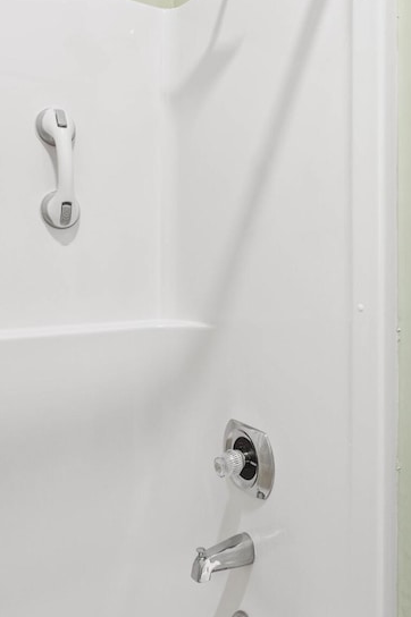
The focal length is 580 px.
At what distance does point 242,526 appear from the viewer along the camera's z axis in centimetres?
116

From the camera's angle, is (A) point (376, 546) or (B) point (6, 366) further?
(B) point (6, 366)

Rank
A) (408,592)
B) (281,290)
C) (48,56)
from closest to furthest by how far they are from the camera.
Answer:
(408,592) → (281,290) → (48,56)

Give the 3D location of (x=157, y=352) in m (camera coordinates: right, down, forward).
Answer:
(-0.10, 0.09, 1.31)

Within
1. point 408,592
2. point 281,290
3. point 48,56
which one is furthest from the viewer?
point 48,56

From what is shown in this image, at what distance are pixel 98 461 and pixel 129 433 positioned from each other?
9 centimetres

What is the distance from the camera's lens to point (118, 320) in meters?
1.36

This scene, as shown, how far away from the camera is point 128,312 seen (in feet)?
4.50

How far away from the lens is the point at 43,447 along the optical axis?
1.22 meters

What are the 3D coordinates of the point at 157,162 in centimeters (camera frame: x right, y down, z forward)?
(-11, -35, 139)

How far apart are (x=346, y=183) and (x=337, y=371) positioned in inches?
11.4

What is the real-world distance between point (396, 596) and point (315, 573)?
152 millimetres

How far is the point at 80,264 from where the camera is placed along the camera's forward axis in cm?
130

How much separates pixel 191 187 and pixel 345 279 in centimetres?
55

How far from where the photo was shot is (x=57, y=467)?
125 cm

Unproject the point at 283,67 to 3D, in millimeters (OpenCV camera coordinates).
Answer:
(138, -429, 993)

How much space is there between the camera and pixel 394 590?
83 centimetres

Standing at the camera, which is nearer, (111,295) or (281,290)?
(281,290)

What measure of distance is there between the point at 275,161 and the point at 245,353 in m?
0.37

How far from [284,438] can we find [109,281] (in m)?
0.56

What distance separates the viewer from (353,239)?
84 centimetres

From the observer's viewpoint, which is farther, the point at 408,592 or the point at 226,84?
the point at 226,84

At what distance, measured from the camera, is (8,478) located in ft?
3.92
